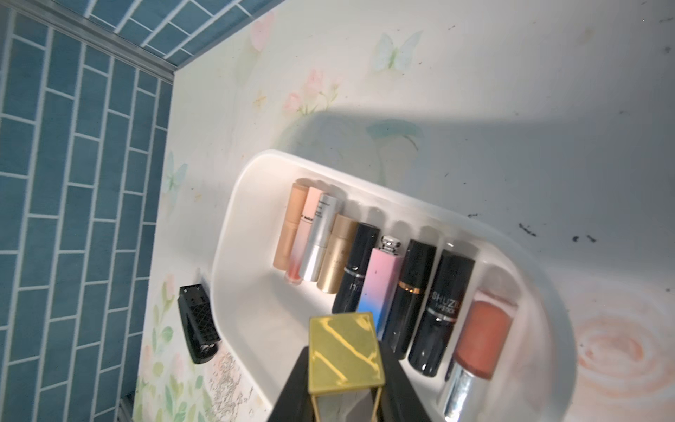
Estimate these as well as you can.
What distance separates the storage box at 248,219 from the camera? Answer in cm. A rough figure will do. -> 23 centimeters
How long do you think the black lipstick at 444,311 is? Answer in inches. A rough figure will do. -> 3 inches
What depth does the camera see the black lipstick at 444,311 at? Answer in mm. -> 152 millimeters
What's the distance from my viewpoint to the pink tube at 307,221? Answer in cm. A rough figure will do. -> 23 centimeters
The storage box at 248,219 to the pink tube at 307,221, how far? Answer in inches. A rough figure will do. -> 2 inches
